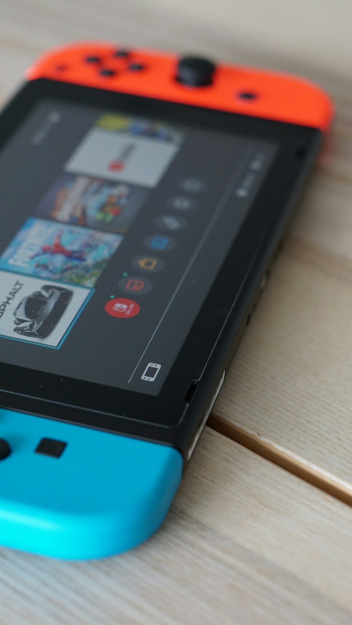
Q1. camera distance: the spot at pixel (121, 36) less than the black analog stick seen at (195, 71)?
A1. no

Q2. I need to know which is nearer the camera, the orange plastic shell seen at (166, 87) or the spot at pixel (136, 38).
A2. the orange plastic shell seen at (166, 87)

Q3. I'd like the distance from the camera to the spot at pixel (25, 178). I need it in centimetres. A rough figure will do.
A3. 29cm

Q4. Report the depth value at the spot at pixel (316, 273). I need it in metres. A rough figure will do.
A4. 0.28m

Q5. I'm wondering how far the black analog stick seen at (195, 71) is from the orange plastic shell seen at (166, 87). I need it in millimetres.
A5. 11mm

